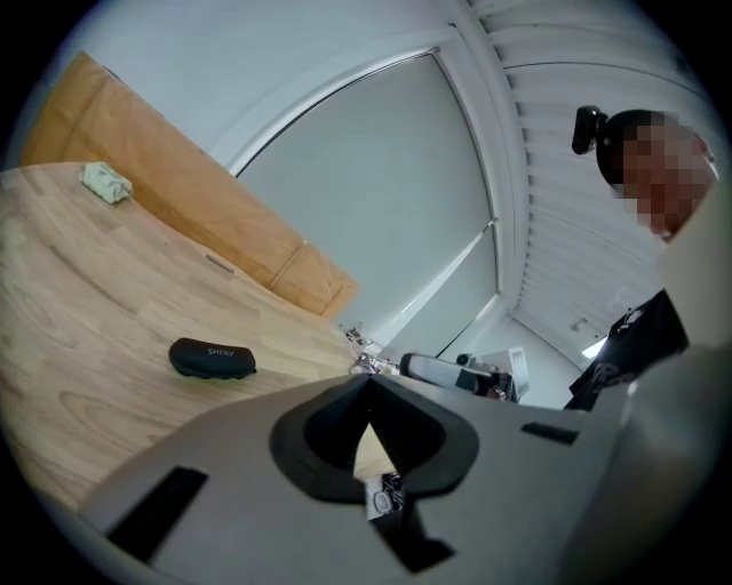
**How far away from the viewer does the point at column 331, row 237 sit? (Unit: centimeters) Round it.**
About 95cm.

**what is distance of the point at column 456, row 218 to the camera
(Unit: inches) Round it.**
About 52in.

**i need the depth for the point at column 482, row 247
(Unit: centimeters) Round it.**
About 169cm.

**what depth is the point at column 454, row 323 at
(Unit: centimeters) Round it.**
About 220cm.

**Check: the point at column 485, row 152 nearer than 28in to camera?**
No.

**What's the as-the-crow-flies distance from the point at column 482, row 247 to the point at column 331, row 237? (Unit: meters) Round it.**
About 1.67m.

